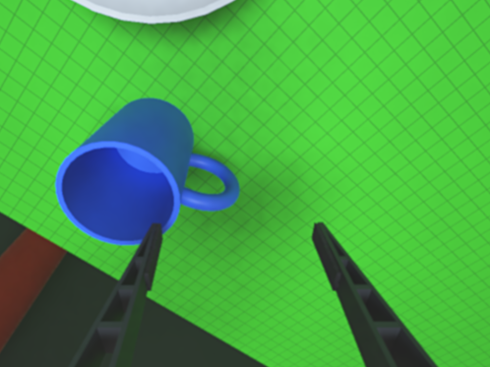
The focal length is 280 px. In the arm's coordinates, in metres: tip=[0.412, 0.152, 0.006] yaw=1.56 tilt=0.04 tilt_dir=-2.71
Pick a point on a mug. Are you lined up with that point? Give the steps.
Mug: at (131, 182)
Where the gripper would land: (234, 199)
Error right in the picture ≈ -0.077 m
Error up in the picture ≈ -0.011 m (as if seen from straight overhead; perspective puts the point's pixel above the landing spot)
Picture right, in the arm's axes = (cos(yaw), sin(yaw)) = (cos(1.56), sin(1.56)) = (0.011, 1.000)
Picture up, in the arm's axes = (-sin(yaw), cos(yaw)) = (-1.000, 0.011)
Move = error right · picture right + error up · picture up = -0.077 · (0.011, 1.000) + (-0.011) · (-1.000, 0.011) = (0.010, -0.077) m
Goal = tip + move = (0.412, 0.152) + (0.010, -0.077) = (0.422, 0.075) m
Distance to move = √(0.010² + (-0.077)²) = 0.078 m
Lined up (within 0.02 m)? 0.078 ≥ 0.02, so no
